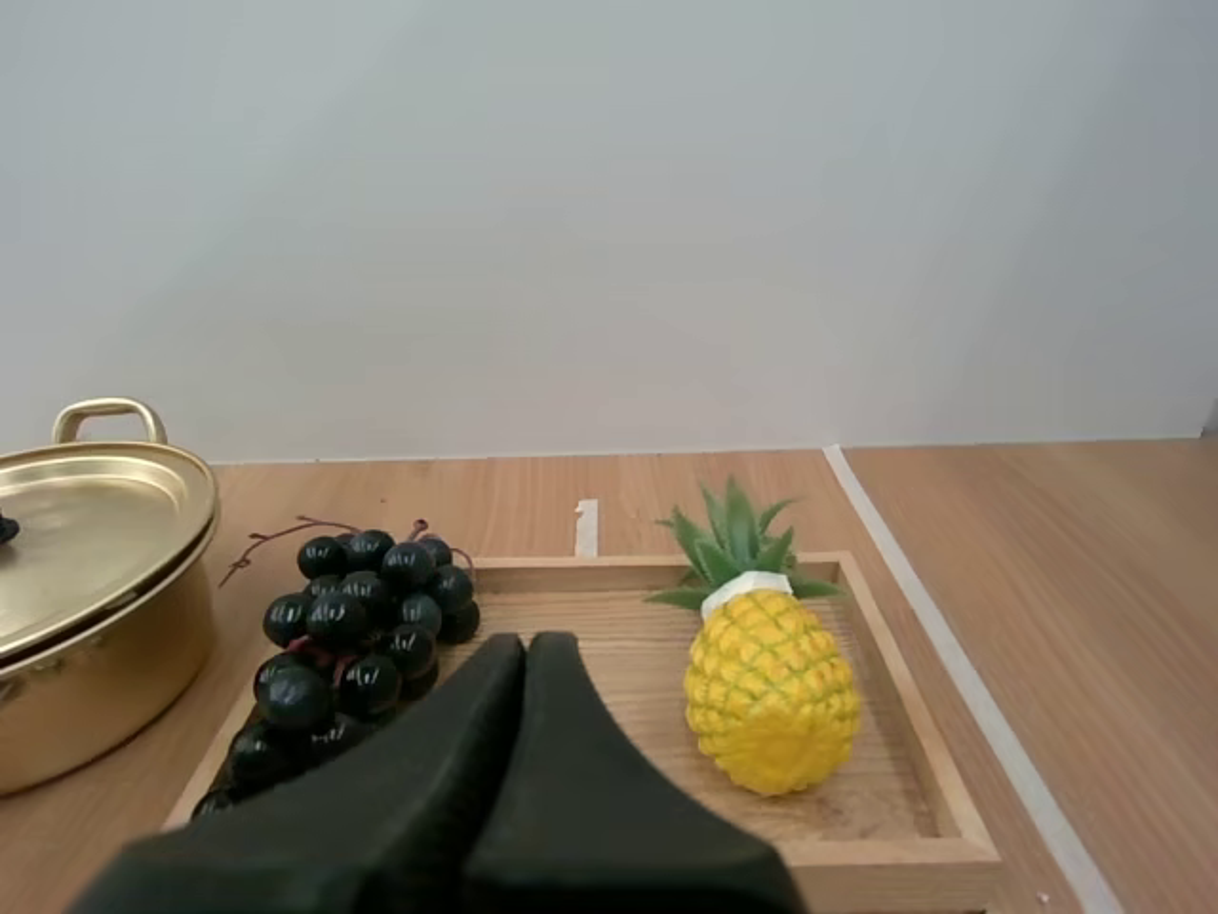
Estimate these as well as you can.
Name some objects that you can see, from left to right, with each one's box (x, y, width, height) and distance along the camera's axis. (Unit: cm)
gold pot lid: [0, 398, 217, 261]; 30.4 cm
gold metal pot: [0, 398, 219, 396]; 25.5 cm
wooden tray: [167, 552, 834, 360]; 24.5 cm
black grape bunch: [192, 529, 288, 288]; 26.6 cm
yellow toy pineapple: [651, 480, 209, 316]; 23.0 cm

